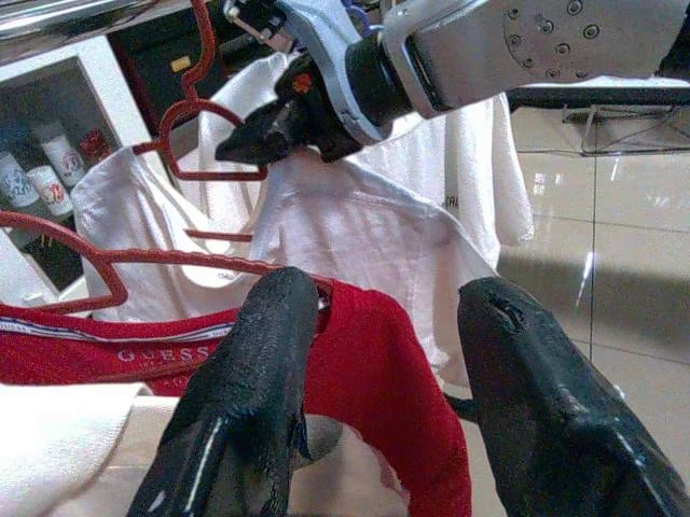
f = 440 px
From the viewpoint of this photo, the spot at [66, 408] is 14.1 centimetres away.
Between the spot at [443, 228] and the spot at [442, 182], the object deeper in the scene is the spot at [442, 182].
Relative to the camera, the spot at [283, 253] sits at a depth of 32.5 centimetres.
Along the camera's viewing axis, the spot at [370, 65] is 22.5 centimetres out.
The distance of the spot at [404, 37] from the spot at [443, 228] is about 14.6 centimetres.
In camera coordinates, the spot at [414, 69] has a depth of 21.5 centimetres.
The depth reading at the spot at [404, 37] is 20.9 centimetres.
